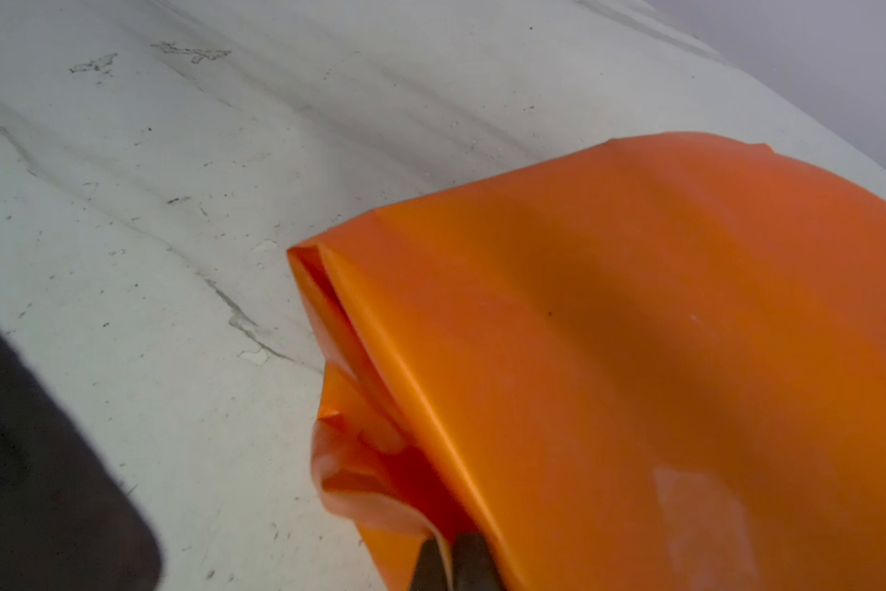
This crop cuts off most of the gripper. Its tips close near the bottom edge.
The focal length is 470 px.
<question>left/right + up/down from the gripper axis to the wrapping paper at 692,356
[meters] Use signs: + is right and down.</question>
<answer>(0.059, -0.023)</answer>
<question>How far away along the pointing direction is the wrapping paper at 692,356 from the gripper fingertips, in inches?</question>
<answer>1.4</answer>
